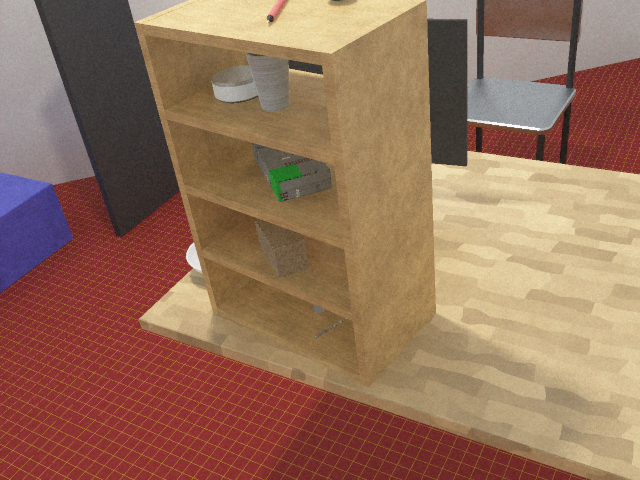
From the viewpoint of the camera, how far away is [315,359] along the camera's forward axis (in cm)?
125.9

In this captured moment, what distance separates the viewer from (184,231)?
10.227 ft

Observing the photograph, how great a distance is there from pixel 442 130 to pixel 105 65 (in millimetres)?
1820

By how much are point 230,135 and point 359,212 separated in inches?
9.47

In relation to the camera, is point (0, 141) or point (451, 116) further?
point (0, 141)

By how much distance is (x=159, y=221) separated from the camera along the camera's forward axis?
321.5 cm

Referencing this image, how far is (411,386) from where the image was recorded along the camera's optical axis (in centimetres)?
118.5

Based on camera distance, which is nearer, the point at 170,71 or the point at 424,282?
the point at 170,71

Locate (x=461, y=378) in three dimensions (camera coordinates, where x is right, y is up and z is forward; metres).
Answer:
(0.244, -0.239, 1.186)

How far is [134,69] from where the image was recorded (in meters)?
3.004

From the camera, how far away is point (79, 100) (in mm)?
2776

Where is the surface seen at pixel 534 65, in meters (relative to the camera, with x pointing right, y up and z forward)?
(1.235, 1.005, 3.962)

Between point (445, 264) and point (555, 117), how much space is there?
140.8 centimetres

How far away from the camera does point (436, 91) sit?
1.498 meters

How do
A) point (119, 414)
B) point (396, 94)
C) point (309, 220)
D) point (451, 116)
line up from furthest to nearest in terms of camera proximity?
point (119, 414) → point (451, 116) → point (309, 220) → point (396, 94)

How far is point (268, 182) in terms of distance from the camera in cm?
120.0

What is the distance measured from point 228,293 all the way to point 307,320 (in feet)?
0.616

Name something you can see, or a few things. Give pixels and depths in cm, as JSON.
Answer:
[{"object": "cup", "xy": [270, 81], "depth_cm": 105.6}]
